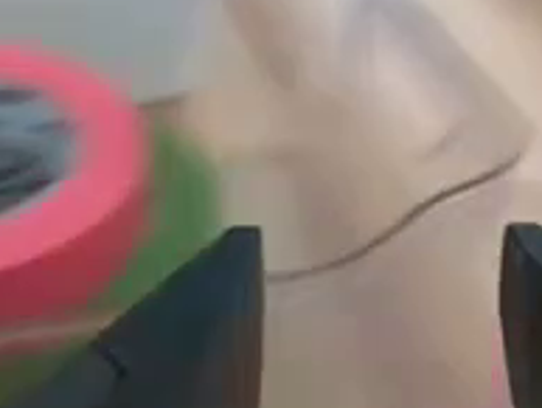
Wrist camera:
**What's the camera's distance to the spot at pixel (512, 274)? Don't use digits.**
Ten centimetres

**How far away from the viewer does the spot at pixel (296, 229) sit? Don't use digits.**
Thirty-seven centimetres

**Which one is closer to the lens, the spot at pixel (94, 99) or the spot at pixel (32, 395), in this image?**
The spot at pixel (32, 395)

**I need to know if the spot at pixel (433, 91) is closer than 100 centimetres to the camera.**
Yep

